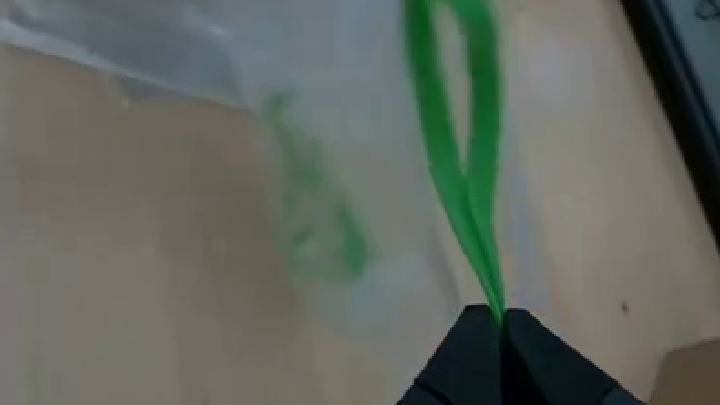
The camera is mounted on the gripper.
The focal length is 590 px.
<question>whats closer to the camera the spot at x=401, y=132 or the spot at x=144, y=318
Tell me briefly.</question>
<answer>The spot at x=144, y=318 is nearer.</answer>
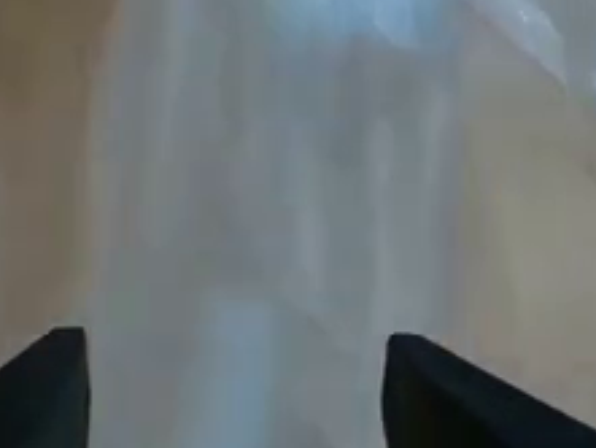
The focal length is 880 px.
<question>whats closer to the camera the spot at x=33, y=211 or the bag at x=354, y=82
Tell me briefly.</question>
<answer>The spot at x=33, y=211 is nearer.</answer>
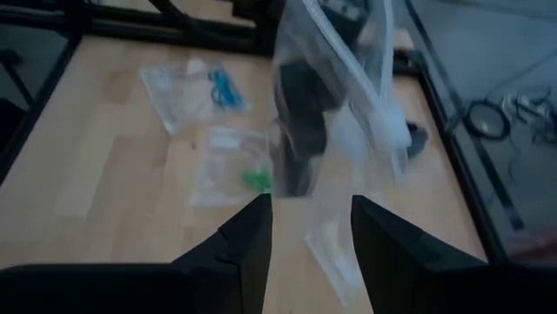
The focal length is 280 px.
<question>whats closer to the camera the spot at x=342, y=251 or the spot at x=520, y=113
Tell me briefly.</question>
<answer>The spot at x=342, y=251 is nearer.</answer>
